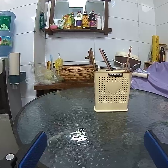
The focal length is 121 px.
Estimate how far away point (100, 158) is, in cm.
23.4
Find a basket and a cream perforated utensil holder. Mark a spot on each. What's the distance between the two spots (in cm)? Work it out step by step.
Basket: pixel (76, 71), depth ≈ 98.8 cm
Cream perforated utensil holder: pixel (111, 91), depth ≈ 43.7 cm
Difference in the image plane ≈ 29.0 cm
Depth difference = 98.8 - 43.7 = 55.1 cm
Straight-line distance = sqrt(difference in the image plane^2 + depth difference^2) = sqrt(29.0^2 + 55.1^2) = 62.3 cm
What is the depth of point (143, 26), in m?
1.359
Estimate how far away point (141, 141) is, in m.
0.284
